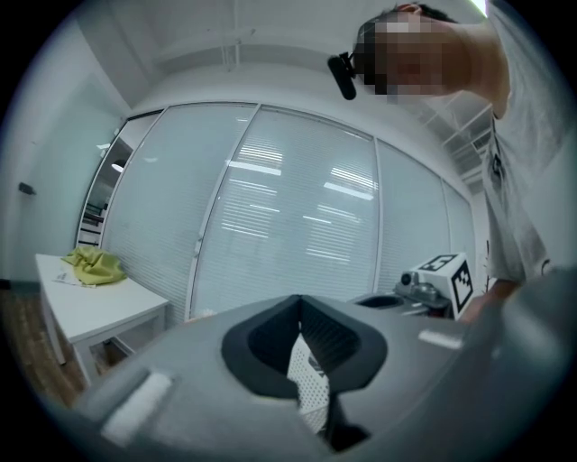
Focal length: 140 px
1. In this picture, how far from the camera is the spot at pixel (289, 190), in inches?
34.5 inches
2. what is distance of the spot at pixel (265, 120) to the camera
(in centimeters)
97.8 centimeters
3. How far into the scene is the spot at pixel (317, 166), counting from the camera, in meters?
0.939 meters
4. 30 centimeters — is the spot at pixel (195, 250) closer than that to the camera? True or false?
false
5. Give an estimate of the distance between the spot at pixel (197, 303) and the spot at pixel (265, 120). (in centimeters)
147.8 centimeters
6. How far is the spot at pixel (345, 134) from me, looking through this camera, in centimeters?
105.0 centimeters
